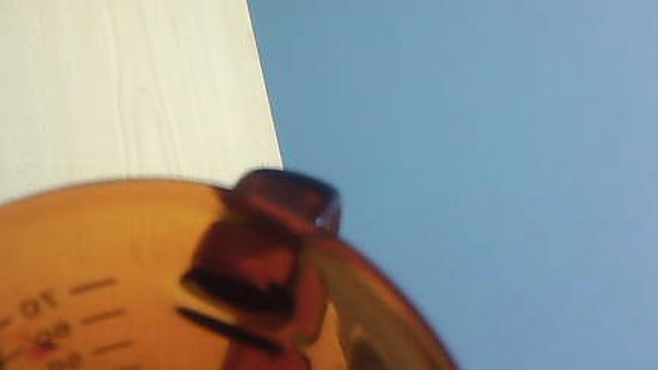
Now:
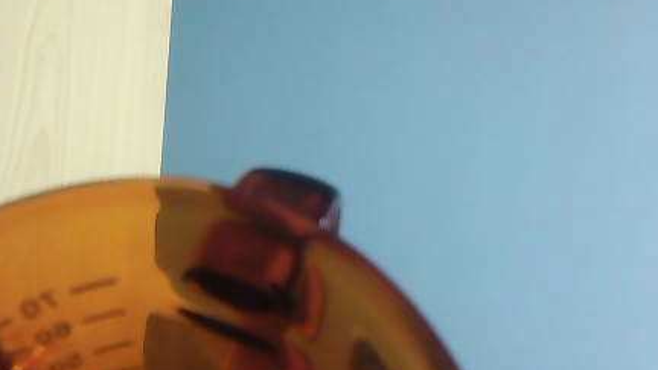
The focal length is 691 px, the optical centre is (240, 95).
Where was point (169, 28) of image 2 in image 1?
[256, 48]
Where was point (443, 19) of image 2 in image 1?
out of view
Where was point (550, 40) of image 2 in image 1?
out of view
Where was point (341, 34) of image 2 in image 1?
[426, 0]
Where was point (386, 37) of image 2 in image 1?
out of view
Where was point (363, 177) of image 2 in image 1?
[493, 138]
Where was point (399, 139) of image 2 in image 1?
[520, 87]
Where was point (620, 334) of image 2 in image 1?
out of view
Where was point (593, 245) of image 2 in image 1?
out of view
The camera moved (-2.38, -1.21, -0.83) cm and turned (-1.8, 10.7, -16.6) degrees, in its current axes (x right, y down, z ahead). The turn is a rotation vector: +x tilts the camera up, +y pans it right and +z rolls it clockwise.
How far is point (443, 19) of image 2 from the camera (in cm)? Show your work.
Same point in image 1: out of view, so can't triangulate
Depth by eye: about 58.2 cm
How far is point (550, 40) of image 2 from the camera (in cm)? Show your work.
Same point in image 1: out of view, so can't triangulate
Depth by eye: about 55.2 cm
